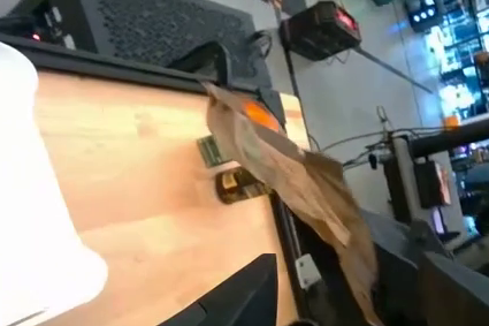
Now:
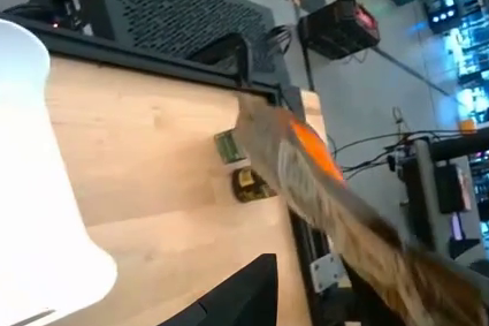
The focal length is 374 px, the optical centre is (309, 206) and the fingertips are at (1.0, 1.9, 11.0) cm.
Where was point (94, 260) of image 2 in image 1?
[85, 263]
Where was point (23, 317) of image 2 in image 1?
[17, 318]
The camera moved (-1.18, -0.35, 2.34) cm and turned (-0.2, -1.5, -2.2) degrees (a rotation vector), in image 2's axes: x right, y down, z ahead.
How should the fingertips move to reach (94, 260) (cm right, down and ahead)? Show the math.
Match in image 1: (85, 263)
Lens distortion: small
With the camera's turn undone = (85, 263) rotated by (0.2, 1.5, 2.2) degrees = (96, 252)
Shift in y = 252 − 260 = -8 px, too small to triangulate
Depth ≈ 28.4 cm
Right of the camera = (x − centre x) × depth ÷ focal length = (94 − 309) × 28.4 ÷ 374 = -16.3 cm
Down from the camera = (y − centre y) × depth ÷ focal length = (260 − 206) × 28.4 ÷ 374 = 4.1 cm
Offset = (right, down, depth) − fingertips = (-16.3, 4.1, 28.4) − (1.0, 1.9, 11.0) = (-17.3, 2.2, 17.4) cm
Between the fingers? no
